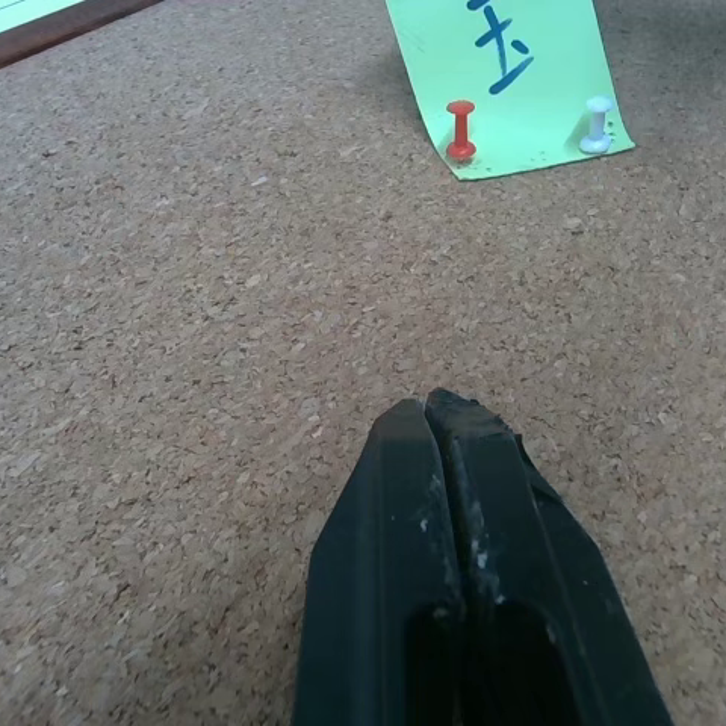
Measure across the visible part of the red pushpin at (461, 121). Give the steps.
Physical size ≈ 1.5 cm
Edges: (461, 100), (461, 162)
Size in the image = 162 - 100 = 62 px
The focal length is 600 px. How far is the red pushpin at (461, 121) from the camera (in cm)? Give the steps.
Depth = focal length * physical size / size in the image = 600 * 1.5 / 62 = 14.5 cm
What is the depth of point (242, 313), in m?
0.121
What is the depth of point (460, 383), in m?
0.111
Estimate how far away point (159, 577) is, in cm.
8.9
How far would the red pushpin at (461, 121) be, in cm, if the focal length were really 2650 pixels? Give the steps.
Depth = focal length * physical size / size in the image = 2650 * 1.5 / 62 = 64.1 cm
